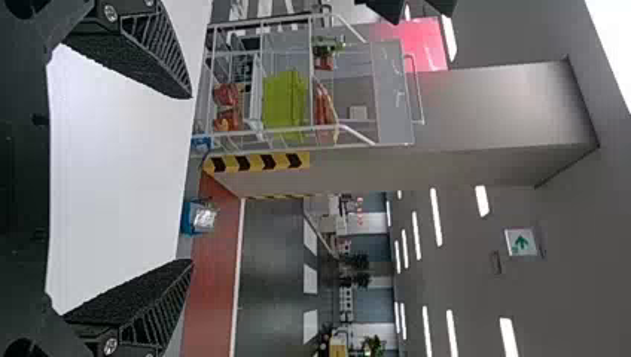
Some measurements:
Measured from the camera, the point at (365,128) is 2.3m away.
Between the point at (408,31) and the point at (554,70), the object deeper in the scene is the point at (408,31).
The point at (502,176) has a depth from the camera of 2.6m.
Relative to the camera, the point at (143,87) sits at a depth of 0.5m.
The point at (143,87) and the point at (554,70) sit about 2.8m from each other.
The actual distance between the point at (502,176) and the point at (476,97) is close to 0.7m.
